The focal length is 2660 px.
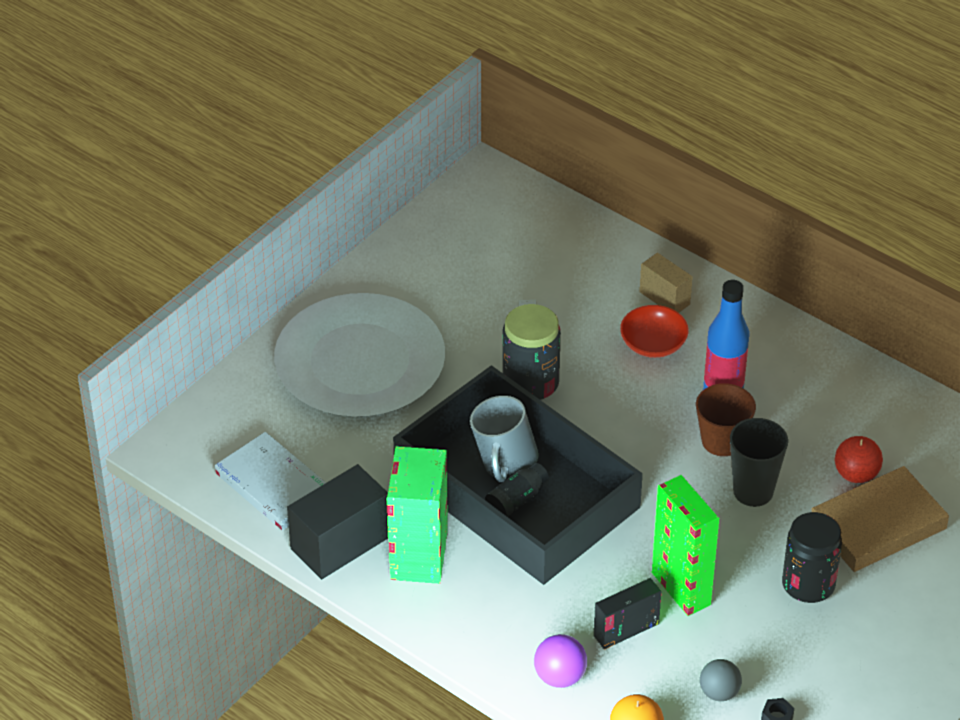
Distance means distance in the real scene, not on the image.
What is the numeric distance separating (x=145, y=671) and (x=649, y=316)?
3.274ft

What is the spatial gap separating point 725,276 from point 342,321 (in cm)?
60.0

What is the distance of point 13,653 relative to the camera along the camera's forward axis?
464.1cm

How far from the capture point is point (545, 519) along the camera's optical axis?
3.788 metres

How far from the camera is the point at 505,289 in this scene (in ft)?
13.495

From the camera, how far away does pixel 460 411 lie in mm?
3888

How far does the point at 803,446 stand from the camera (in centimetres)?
388.7

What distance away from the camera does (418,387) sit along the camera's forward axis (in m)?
3.952

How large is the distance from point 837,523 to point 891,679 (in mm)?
223

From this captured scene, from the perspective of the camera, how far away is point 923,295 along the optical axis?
3.886 meters

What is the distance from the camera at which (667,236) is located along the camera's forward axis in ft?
13.732

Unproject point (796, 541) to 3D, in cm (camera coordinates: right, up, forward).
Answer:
(43.0, -24.7, 361.2)

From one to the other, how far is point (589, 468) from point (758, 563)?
0.285 meters

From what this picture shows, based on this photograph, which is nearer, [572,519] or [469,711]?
[572,519]

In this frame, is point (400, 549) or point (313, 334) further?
point (313, 334)

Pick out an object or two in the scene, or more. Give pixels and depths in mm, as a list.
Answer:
- cup (722, 415): 3901 mm
- bowl (654, 330): 4046 mm

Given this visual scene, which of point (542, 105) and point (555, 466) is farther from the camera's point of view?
point (542, 105)

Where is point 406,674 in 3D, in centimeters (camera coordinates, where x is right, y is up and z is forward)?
(-12.7, -54.5, 460.8)
